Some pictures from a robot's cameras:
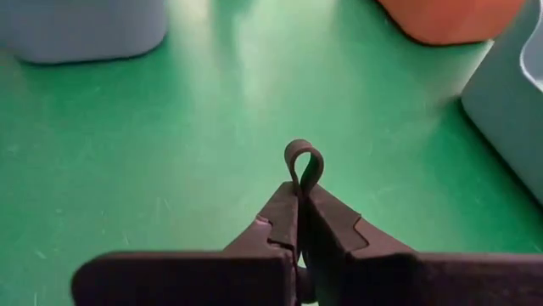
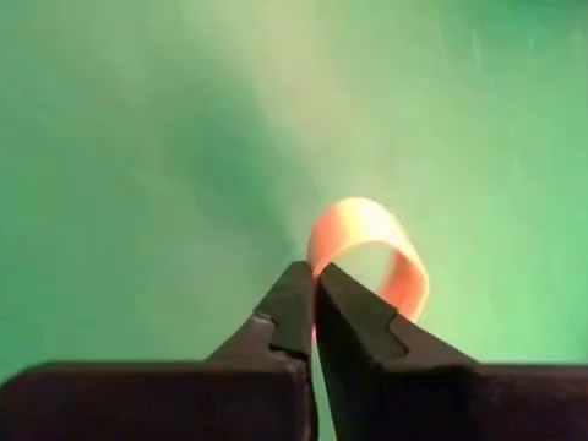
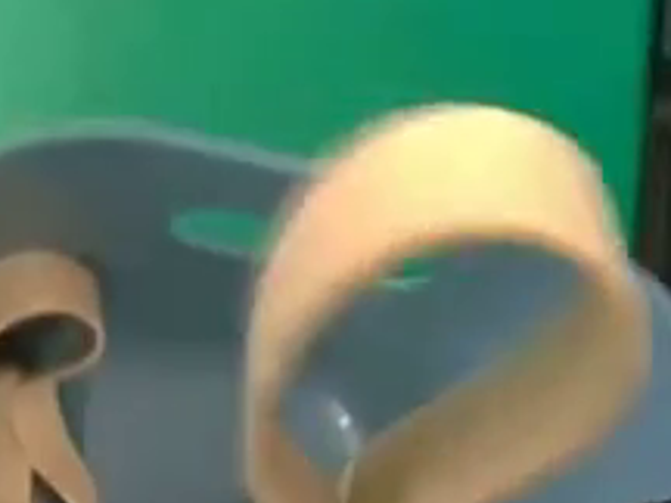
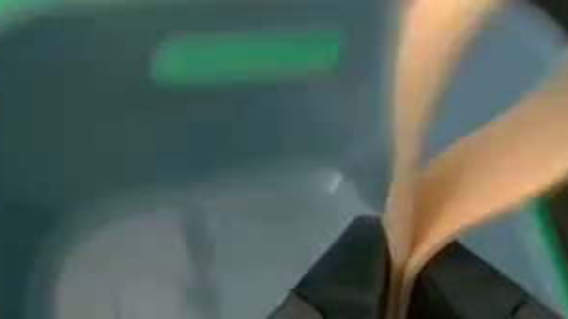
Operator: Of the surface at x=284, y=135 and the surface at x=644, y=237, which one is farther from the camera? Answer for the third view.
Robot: the surface at x=644, y=237
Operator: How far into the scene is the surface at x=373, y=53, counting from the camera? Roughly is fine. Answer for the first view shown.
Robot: about 347mm
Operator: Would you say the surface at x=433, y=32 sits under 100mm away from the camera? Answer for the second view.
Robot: nope
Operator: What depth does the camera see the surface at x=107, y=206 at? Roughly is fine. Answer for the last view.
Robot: about 236mm
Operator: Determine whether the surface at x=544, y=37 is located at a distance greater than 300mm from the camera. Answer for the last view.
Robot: nope
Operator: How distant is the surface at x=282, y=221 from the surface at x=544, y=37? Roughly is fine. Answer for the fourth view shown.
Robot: about 128mm
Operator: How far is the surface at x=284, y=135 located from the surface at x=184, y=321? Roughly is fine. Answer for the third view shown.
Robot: about 78mm
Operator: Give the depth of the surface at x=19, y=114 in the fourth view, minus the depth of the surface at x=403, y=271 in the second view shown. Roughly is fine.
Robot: -29mm
